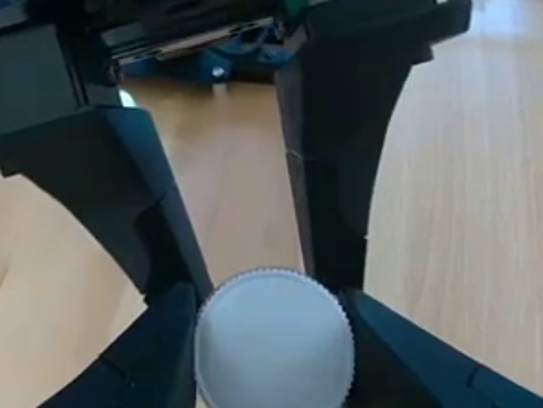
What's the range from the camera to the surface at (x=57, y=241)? Depth: 45.2 cm.
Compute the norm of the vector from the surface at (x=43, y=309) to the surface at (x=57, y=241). They're about 5.8 cm apart.
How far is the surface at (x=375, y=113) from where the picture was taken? Maybe 11.3 cm.
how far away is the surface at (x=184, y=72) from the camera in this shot 53.7 cm, roughly.
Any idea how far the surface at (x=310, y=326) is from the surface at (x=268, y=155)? I get 40.8 cm.
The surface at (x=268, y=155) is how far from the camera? It's about 50.2 cm away.
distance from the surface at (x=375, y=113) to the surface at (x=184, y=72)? Best guess: 44.6 cm.
